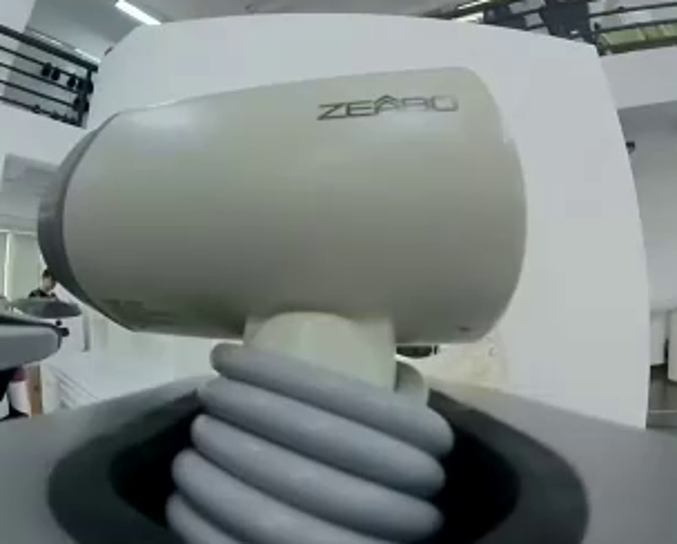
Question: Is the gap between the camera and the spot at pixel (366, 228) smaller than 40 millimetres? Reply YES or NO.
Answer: NO

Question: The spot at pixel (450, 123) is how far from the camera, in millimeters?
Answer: about 73 millimetres

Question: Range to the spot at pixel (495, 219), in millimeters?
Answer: about 74 millimetres

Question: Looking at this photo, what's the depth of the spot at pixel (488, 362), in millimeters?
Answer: about 1091 millimetres

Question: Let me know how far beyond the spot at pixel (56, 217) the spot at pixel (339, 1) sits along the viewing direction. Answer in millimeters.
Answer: about 4098 millimetres

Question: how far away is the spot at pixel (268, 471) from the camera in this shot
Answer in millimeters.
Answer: about 68 millimetres

